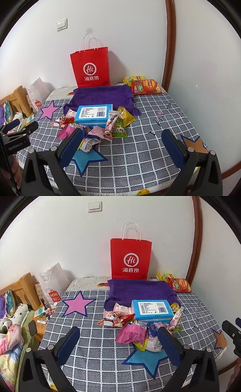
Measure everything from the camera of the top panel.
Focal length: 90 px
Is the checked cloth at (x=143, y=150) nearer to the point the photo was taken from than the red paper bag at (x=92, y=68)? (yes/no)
yes

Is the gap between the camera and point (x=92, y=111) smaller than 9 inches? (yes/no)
no

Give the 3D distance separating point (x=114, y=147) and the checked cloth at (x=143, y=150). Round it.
Looks like 4 inches.

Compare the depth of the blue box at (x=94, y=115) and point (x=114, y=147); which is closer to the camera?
Point (x=114, y=147) is the nearer one.

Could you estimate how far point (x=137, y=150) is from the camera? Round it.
The depth is 11 inches.

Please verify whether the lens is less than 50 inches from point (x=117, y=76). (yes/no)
yes

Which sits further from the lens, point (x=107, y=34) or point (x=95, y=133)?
Point (x=107, y=34) is more distant.

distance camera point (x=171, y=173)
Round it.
Close to 8 inches.

